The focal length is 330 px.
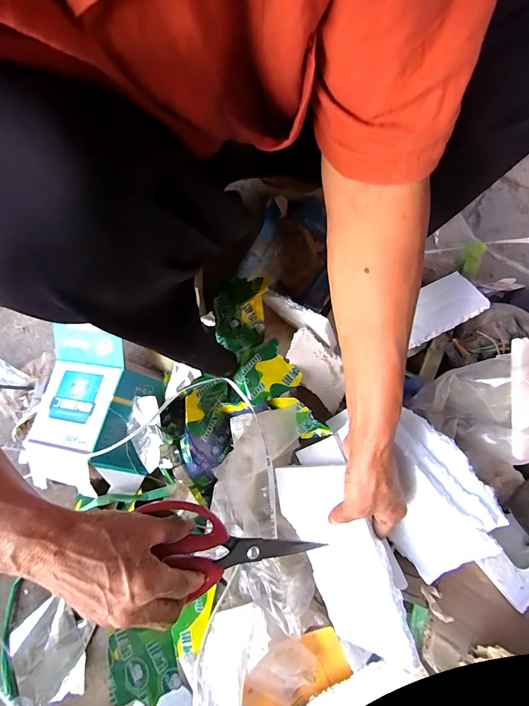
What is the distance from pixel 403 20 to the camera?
150mm

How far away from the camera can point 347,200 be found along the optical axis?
252 millimetres

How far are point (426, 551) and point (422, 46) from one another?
41.2 cm

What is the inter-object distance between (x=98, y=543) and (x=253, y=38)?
1.123 feet

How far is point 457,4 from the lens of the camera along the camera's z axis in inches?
5.94

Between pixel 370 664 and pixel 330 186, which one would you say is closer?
pixel 330 186

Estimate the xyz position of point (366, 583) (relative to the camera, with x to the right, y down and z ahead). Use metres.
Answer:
(0.104, 0.236, 0.337)

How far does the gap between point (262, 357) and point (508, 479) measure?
1.082ft

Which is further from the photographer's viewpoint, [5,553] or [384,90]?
[5,553]

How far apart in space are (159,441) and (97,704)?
325mm

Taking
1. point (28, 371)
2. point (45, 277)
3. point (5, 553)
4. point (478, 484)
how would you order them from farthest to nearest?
point (28, 371)
point (478, 484)
point (5, 553)
point (45, 277)

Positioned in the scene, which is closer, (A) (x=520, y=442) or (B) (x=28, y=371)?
(A) (x=520, y=442)

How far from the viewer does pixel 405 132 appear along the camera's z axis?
0.620 feet

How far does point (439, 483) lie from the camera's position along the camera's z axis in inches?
13.36

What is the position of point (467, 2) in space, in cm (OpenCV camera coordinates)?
(9.2, -15.9, 15.0)

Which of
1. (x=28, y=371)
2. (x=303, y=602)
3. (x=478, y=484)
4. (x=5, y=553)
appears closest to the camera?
(x=5, y=553)

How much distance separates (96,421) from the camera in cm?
41.6

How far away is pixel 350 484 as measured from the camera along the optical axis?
31.8 centimetres

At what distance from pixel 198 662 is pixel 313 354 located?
391 millimetres

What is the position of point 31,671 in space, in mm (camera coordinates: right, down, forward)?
(-271, 371, 383)

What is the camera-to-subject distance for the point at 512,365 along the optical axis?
0.347m

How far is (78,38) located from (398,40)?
14.2 cm

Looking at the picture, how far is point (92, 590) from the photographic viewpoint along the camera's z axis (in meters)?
0.233
